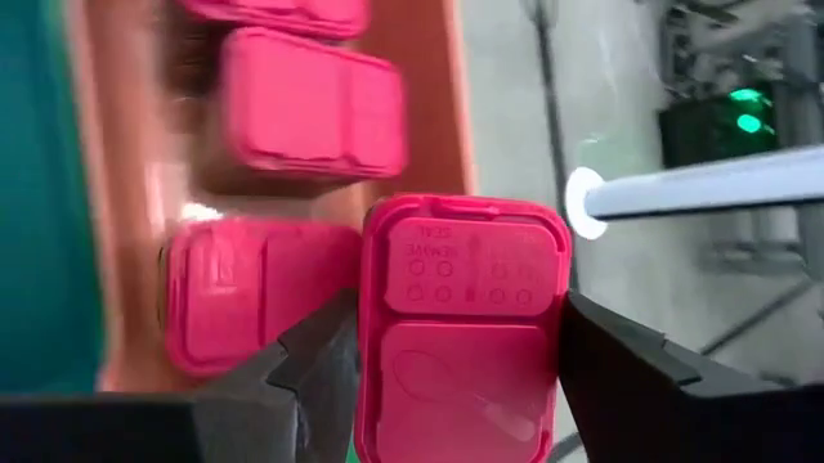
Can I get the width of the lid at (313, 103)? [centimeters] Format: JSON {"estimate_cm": 4.5}
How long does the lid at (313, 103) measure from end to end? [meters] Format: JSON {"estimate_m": 0.064}
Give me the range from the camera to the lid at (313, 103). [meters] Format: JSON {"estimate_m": 0.143}
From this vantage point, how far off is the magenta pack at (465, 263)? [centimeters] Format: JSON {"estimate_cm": 8.7}
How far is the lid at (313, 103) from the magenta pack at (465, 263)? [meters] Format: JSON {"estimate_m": 0.088}
